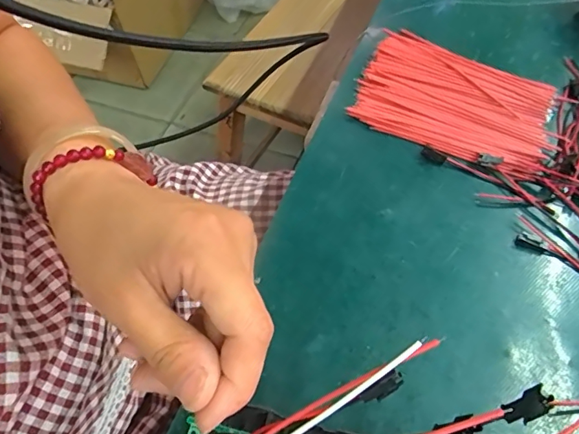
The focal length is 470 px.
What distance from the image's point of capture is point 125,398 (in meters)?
0.355

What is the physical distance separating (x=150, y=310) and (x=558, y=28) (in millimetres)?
456

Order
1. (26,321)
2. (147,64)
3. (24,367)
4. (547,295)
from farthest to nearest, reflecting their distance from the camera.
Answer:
(147,64), (547,295), (26,321), (24,367)

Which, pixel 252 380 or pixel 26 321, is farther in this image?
pixel 26 321

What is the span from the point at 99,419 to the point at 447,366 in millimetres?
241

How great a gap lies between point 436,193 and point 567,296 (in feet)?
0.344

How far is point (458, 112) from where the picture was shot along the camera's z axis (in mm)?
364

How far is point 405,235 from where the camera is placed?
0.318m

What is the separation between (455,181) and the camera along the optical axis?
342 mm

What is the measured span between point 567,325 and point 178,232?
24.8 centimetres

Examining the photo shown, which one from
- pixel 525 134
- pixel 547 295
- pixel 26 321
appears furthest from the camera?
pixel 525 134

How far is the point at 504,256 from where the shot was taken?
31.0 centimetres

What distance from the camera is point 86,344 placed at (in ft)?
1.048

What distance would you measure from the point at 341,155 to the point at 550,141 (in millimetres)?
155

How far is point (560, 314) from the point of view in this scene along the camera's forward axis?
11.42 inches

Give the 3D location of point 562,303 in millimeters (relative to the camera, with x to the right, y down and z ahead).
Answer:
(172, 54, 293)

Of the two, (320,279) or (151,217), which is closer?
(151,217)

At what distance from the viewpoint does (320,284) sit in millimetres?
305

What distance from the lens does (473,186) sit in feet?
1.107

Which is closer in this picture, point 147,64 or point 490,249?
point 490,249

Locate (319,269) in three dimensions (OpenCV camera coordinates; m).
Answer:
(0.020, 0.035, 0.310)

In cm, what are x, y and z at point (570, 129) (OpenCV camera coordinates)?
(21.7, -6.8, 35.9)

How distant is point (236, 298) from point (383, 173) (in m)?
0.205
